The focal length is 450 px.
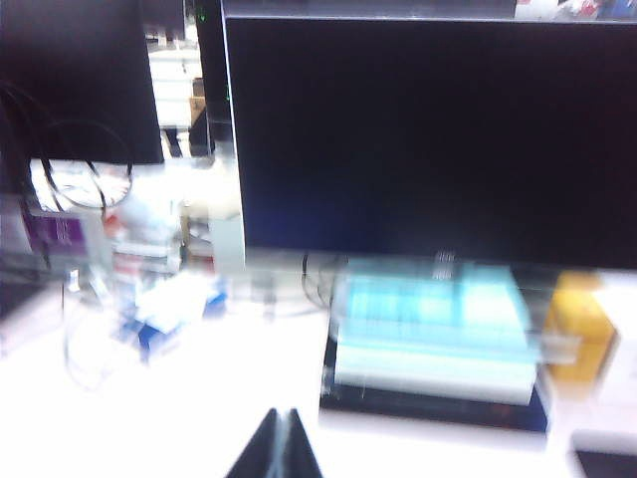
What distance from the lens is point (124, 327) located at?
29.13 inches

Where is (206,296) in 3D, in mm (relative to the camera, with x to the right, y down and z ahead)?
(-208, 104, 801)

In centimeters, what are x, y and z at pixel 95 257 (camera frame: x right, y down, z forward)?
(-42.5, 3.7, 84.5)

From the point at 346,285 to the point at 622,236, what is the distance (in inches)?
14.68

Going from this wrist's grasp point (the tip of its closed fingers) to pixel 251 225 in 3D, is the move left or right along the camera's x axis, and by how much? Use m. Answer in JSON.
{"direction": "left", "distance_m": 0.086}

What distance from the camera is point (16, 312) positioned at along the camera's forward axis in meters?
0.798

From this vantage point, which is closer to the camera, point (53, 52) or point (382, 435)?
point (382, 435)

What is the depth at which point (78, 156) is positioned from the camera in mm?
881

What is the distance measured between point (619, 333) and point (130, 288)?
79.5cm

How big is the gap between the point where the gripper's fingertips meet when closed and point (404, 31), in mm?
454

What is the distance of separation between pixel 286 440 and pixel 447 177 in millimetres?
483

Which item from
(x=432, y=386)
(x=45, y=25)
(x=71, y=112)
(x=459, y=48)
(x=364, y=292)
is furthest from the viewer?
(x=71, y=112)

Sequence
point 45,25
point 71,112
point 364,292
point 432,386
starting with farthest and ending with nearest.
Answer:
point 71,112, point 45,25, point 364,292, point 432,386

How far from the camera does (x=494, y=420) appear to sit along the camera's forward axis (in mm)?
574

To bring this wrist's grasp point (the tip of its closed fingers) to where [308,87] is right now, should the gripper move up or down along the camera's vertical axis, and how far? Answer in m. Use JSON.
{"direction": "up", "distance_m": 0.203}

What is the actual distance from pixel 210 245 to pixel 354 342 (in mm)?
389

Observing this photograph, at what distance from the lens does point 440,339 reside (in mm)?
607

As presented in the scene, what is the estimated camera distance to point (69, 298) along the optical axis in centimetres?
84.7

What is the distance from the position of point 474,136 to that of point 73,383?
25.30 inches

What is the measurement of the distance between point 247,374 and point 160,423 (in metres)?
0.134

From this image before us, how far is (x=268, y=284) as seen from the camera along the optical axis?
0.853 m

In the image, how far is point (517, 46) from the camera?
0.462 m

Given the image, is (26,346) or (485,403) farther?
(26,346)

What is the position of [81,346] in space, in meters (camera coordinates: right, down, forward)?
(-0.392, 0.175, 0.733)

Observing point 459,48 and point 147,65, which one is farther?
point 147,65

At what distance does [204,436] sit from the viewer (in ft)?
1.918

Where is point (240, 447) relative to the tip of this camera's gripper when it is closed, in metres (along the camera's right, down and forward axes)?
(-0.096, 0.226, 0.474)
